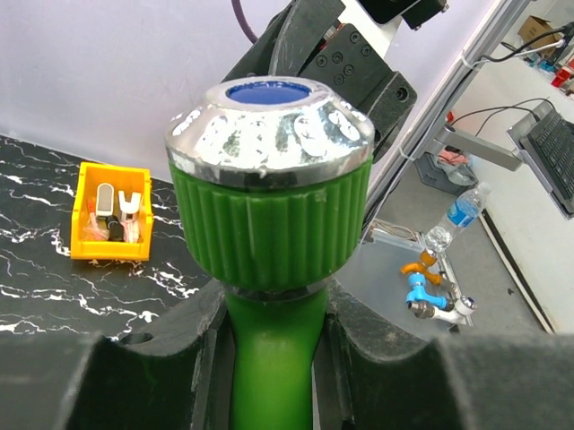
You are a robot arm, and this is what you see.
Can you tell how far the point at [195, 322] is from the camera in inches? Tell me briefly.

3.2 in from the camera.

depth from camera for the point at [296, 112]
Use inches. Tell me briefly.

2.4 in.

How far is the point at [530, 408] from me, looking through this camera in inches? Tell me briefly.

About 1.2 in from the camera.

